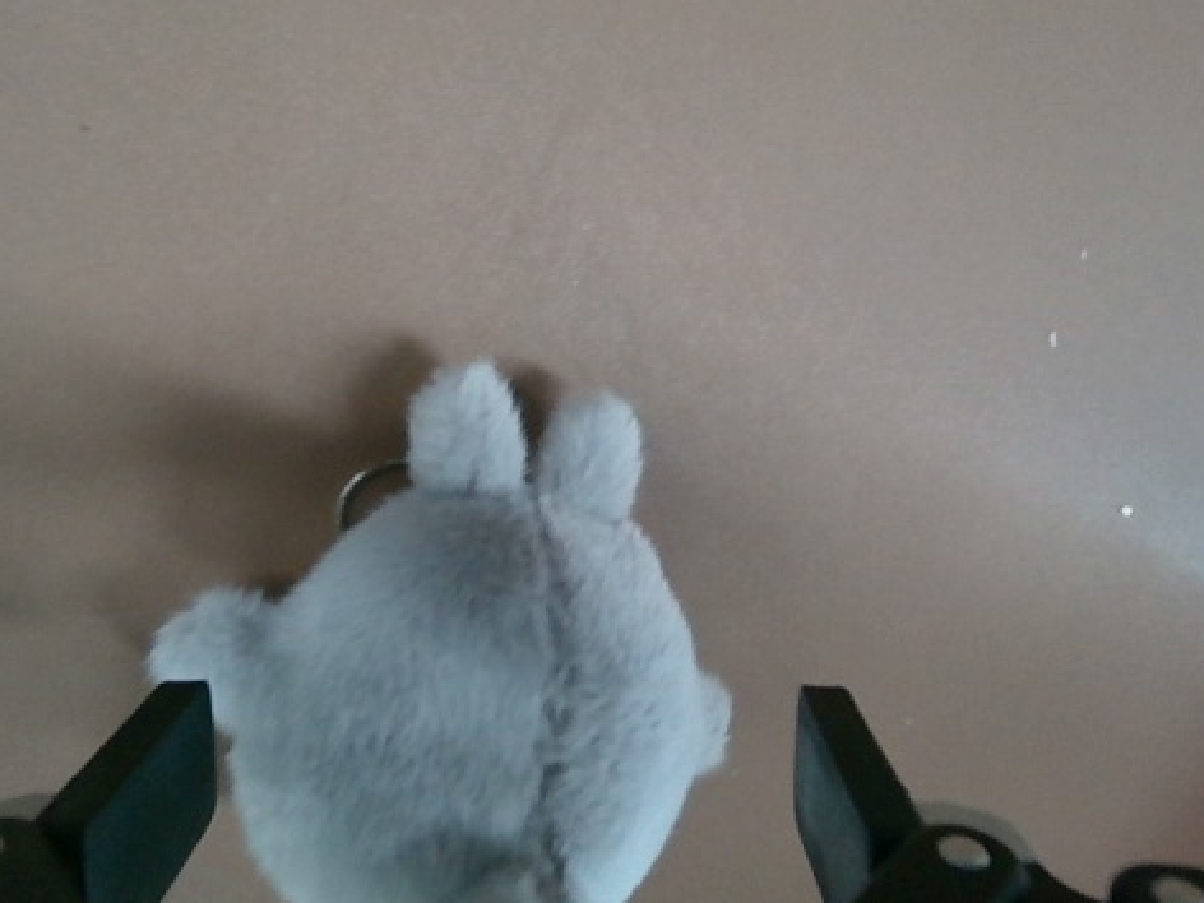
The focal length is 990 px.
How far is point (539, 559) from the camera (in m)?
0.173
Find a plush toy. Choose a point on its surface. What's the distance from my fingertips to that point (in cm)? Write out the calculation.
Where the fingertips would meet: at (504, 741), depth ≈ 16.4 cm
Plush toy: at (475, 720), depth ≈ 15.9 cm
Ahead = object depth − fingertip depth = 15.9 − 16.4 = -0.5 cm
Right of the fingertips ≈ -0.4 cm
Down from the fingertips ≈ -0.6 cm
Distance = √(ahead² + right² + down²) = √((-0.5)² + (-0.4)² + (-0.6)²) = 0.9 cm
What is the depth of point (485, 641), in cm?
16.4
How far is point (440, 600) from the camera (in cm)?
16.7
